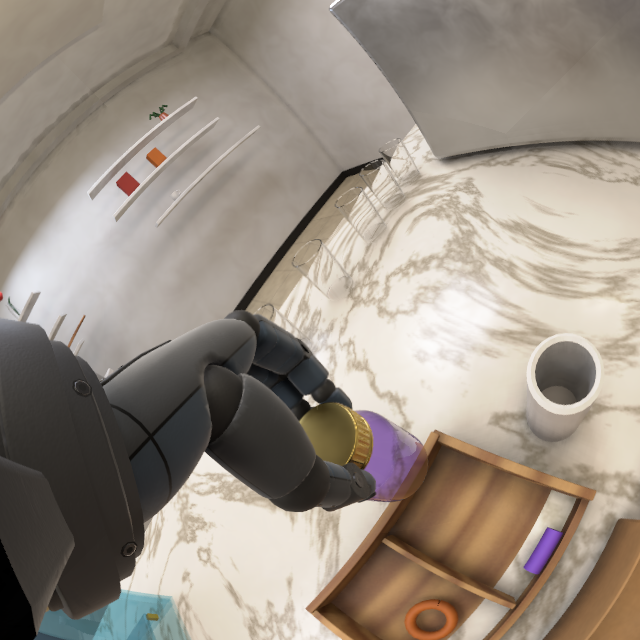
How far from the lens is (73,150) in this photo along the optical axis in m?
1.64

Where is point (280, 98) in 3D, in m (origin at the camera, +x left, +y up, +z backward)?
(0.552, 3.094, -2.951)

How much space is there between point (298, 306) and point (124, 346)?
275.3cm

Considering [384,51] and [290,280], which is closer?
[384,51]

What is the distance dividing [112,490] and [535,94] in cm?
61.1

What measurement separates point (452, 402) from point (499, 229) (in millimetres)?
254

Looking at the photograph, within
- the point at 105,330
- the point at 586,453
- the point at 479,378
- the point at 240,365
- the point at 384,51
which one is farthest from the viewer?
the point at 105,330

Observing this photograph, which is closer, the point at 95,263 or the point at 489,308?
the point at 489,308

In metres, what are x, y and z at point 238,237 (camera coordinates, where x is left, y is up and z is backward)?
(0.951, 0.963, -3.024)

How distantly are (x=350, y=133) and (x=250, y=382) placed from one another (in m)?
3.90

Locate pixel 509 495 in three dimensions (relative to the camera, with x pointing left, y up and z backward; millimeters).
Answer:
(-153, -141, -153)

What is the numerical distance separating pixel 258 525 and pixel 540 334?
40.1cm

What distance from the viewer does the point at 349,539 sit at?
215 mm

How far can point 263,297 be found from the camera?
10.097 ft

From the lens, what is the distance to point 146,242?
239.3 centimetres

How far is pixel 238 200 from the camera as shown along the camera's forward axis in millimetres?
2940

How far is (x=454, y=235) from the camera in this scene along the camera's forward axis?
37.0 centimetres

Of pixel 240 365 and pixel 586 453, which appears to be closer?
pixel 240 365

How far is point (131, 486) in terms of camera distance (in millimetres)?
35

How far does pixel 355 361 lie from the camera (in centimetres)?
35.9

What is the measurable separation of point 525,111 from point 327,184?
374.7 cm

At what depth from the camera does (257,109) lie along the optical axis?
2812mm

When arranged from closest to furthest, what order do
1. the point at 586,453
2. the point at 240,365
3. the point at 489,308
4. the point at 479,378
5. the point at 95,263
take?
the point at 240,365 < the point at 586,453 < the point at 479,378 < the point at 489,308 < the point at 95,263
